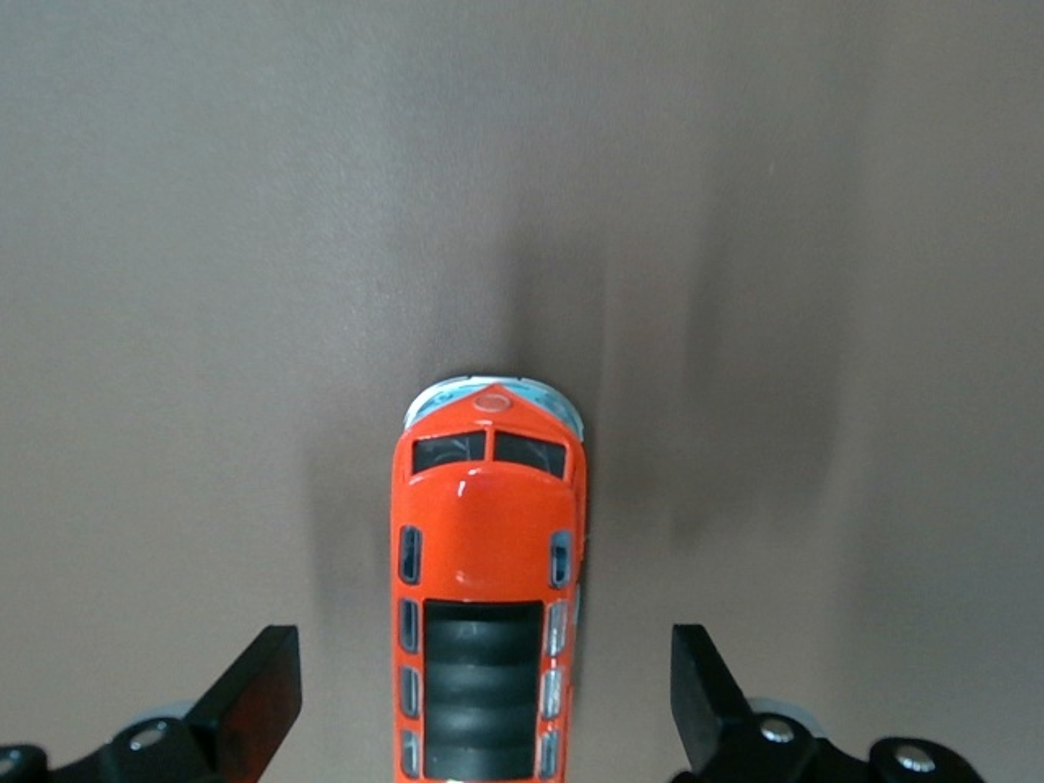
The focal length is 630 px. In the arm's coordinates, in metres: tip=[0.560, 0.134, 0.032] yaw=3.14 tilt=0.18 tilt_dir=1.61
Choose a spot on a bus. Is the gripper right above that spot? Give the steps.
Bus: pixel (485, 578)
Where the gripper would land: (487, 637)
Offset right in the image ≈ 0.001 m
Offset up in the image ≈ 0.026 m
Image right, in the arm's axes = (cos(yaw), sin(yaw)) = (cos(3.14), sin(3.14)) = (-1.000, 0.002)
Image up, in the arm's axes = (-sin(yaw), cos(yaw)) = (-0.002, -1.000)
Move = offset right · image right + offset up · image up = 0.001 · (-1.000, 0.002) + 0.026 · (-0.002, -1.000) = (-0.001, -0.026) m
Goal = tip + move = (0.560, 0.134) + (-0.001, -0.026) = (0.559, 0.108) m
Distance to move = √((-0.001)² + (-0.026)²) = 0.026 m
Lined up (within 0.02 m)? 0.026 ≥ 0.02, so no
